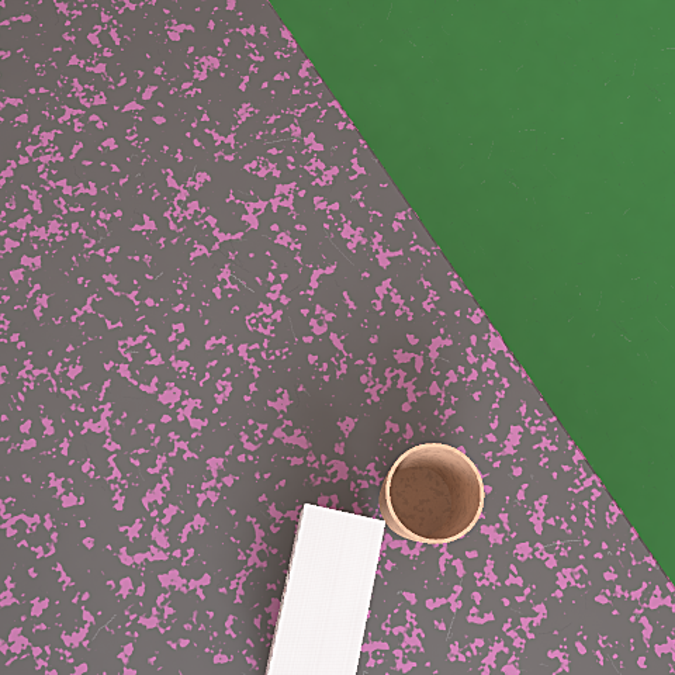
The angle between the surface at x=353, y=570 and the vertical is 90°.
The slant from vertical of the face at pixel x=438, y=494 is 90°.
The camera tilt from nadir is 15°.
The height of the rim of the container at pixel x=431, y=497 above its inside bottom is 2 inches.
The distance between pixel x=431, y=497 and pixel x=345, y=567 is 4 inches.
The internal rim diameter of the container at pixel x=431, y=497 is 2 inches.
